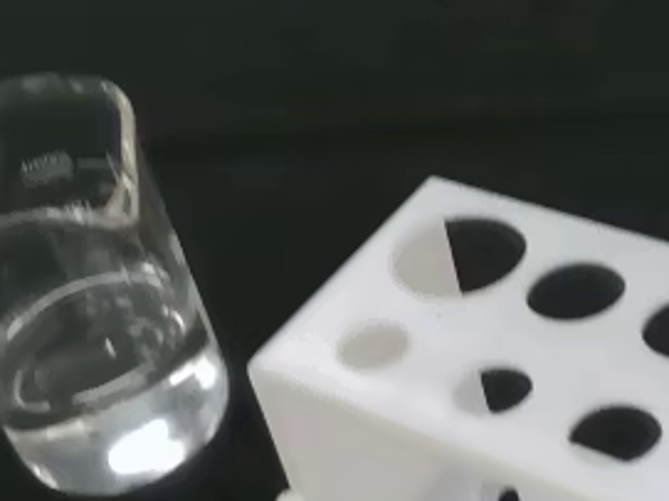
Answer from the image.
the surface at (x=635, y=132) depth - 0.51 metres
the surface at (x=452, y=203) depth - 0.35 metres
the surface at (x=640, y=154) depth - 0.50 metres
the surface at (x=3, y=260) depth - 0.38 metres
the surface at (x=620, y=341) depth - 0.30 metres
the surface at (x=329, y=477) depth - 0.34 metres
